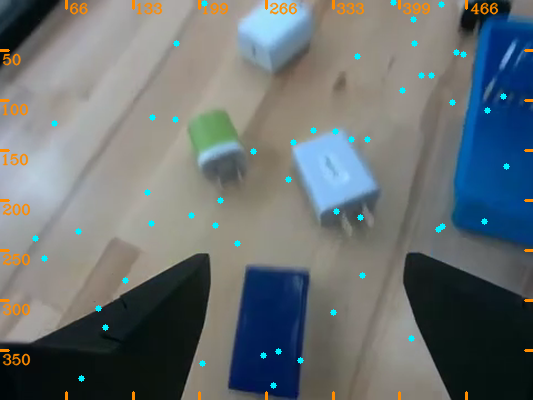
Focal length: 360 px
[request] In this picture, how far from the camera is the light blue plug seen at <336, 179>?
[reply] 197 mm.
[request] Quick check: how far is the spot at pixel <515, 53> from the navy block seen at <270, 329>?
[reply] 201 mm.
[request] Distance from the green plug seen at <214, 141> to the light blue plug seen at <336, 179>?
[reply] 74 mm.
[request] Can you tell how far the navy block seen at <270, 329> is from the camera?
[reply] 179 mm.
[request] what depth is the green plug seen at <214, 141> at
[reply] 213 mm.
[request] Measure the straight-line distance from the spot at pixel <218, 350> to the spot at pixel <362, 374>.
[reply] 77 mm.
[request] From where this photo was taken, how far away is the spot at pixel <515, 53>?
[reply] 195 mm.
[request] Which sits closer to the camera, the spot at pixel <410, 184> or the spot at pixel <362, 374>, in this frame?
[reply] The spot at pixel <362, 374>.
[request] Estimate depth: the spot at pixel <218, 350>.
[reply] 196 mm.
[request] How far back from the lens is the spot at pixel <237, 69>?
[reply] 272 mm.
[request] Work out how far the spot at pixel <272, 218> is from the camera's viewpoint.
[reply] 221 mm.
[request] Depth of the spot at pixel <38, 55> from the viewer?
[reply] 310 mm.
